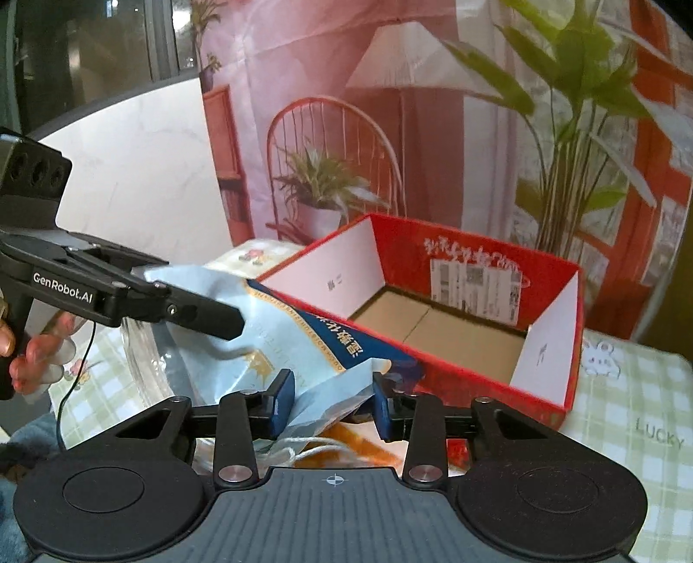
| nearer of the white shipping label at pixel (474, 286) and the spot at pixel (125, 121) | the white shipping label at pixel (474, 286) |
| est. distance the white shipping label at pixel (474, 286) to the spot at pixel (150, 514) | 43.2 cm |
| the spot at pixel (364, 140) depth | 56.1 cm |
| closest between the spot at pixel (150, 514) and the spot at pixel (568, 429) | the spot at pixel (150, 514) |
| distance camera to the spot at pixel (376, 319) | 45.8 cm |
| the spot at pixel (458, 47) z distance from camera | 35.5 cm |
